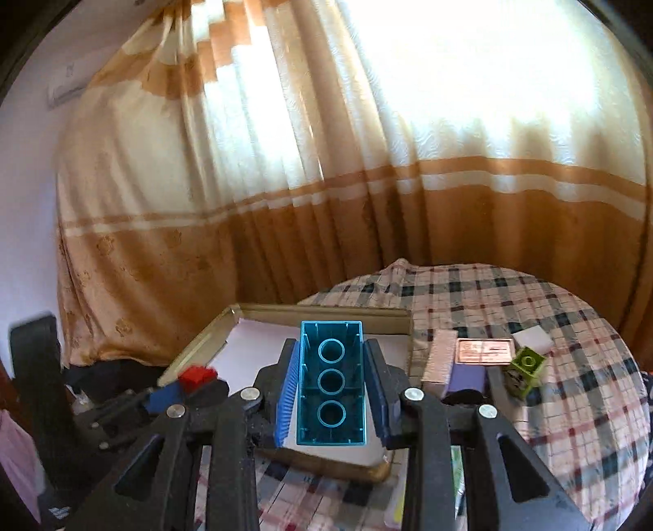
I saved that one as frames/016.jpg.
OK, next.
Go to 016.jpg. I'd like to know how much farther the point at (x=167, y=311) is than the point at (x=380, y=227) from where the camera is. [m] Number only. 0.263
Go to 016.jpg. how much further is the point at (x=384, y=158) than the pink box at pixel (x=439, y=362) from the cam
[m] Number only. 0.325
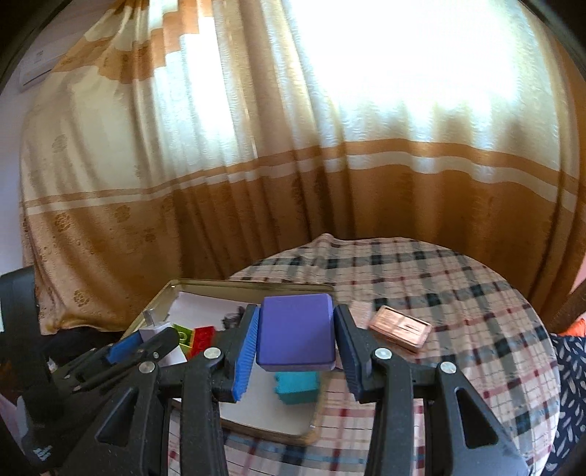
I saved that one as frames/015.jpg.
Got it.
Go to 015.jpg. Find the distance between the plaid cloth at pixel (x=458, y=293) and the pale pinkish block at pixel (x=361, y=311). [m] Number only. 0.167
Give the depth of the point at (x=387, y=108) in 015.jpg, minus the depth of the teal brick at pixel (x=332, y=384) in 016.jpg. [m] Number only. 0.293
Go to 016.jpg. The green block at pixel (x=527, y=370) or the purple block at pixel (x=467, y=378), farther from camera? purple block
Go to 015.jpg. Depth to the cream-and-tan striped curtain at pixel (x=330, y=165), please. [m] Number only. 0.528
